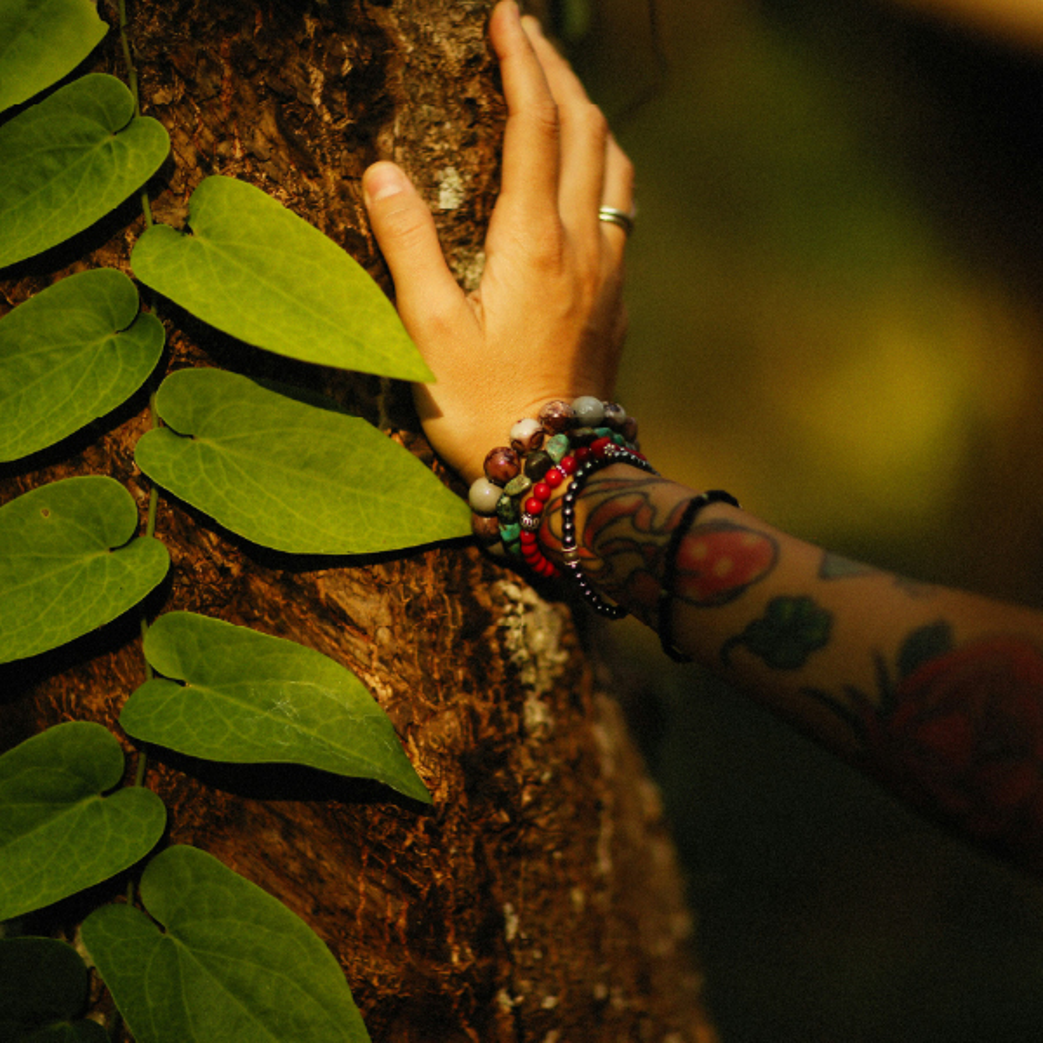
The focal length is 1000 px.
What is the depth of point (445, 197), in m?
0.384
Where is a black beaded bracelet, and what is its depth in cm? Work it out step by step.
Pixel: (571, 524)
Edge pixels: (583, 598), (607, 445)
Size in pixels = √((607 − 583)² + (598 − 445)²) = 155 px
Actual size ≈ 5.5 cm
Distance = focal length × actual size ÷ size in pixels = 1000 × 5.5 ÷ 155 = 35.5 cm
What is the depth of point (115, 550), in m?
0.333
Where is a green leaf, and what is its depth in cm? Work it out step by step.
Pixel: (291, 470)
Edge pixels: (159, 428), (468, 532)
Size in pixels = √((468 − 159)² + (532 − 428)²) = 326 px
Actual size ≈ 10.8 cm
Distance = focal length × actual size ÷ size in pixels = 1000 × 10.8 ÷ 326 = 33.1 cm
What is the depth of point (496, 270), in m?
0.374
